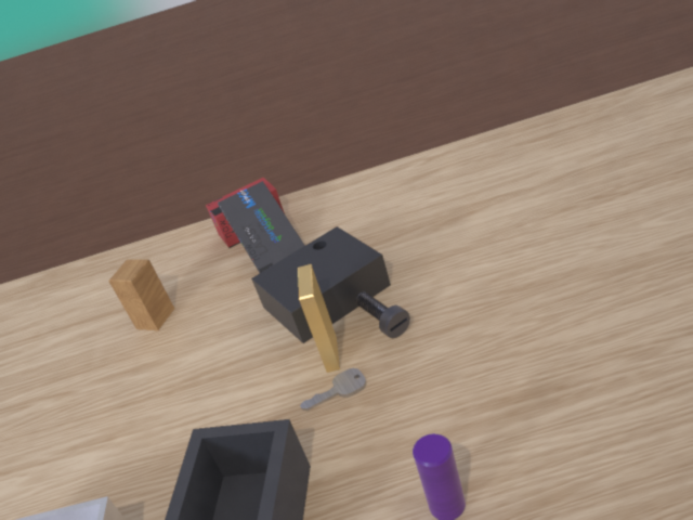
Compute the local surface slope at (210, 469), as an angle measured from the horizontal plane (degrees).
90
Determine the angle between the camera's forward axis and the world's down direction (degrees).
54
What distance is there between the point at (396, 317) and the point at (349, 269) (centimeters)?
5.9
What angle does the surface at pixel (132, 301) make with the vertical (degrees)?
0
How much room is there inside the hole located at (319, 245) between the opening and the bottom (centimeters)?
0.6
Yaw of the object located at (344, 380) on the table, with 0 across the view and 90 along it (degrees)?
25
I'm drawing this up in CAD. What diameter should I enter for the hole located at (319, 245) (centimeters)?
1.2
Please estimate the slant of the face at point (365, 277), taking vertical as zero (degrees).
0
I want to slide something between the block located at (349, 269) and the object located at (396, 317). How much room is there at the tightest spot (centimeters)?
0.7
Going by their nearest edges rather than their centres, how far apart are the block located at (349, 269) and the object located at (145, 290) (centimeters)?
8.4
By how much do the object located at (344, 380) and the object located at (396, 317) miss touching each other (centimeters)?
3.2
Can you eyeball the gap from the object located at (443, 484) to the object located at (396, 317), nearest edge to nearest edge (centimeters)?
12.6
